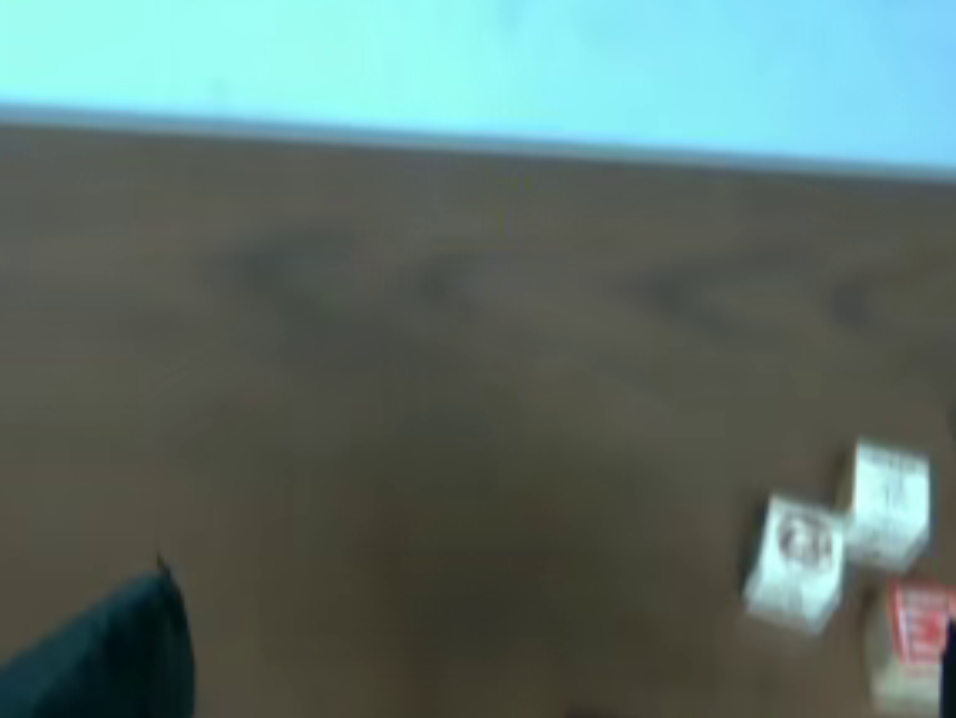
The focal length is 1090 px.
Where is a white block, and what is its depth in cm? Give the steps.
Location: (790, 589)
Endpoints: (784, 621), (816, 509)
Apparent span = √((816 − 784)² + (621 − 509)²) = 116 px
True span ≈ 4.6 cm
Distance = focal length × true span ÷ apparent span = 1090 × 4.6 ÷ 116 = 43.2 cm
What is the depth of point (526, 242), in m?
0.538
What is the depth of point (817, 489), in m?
0.461
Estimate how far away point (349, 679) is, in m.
0.382
